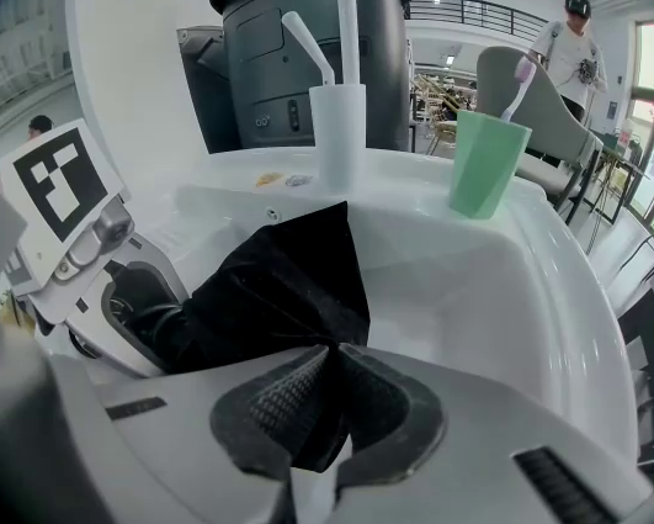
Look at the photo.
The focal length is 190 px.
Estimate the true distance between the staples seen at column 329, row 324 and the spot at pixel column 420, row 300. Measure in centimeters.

No staples visible

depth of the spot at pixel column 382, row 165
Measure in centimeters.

22.2

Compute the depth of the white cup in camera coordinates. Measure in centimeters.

14.4

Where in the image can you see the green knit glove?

Can't see any green knit glove

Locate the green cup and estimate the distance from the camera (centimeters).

column 485, row 163, 11.0 cm

